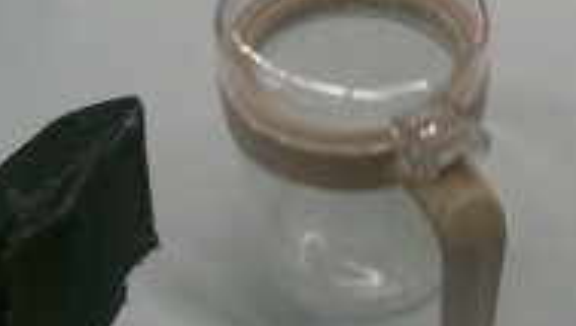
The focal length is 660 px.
1. i need the depth for the surface at (391,306)
In cm, please. Number only.
24.1
2. What's the range from the camera to the surface at (510,144)? In cm, please. Number only.
28.2
3. Looking at this photo, what's the depth of the surface at (540,132)? In cm, please. Number only.
28.4
4. The surface at (50,184) or the surface at (437,303): which one is nearer the camera?
surface at (50,184)
5. How far into the scene is the surface at (309,300), counting from the camera? In cm, please. Number only.
24.7
6. How far does the surface at (531,138) lie from the point of view of this shot? In cm, please. Number only.
28.3
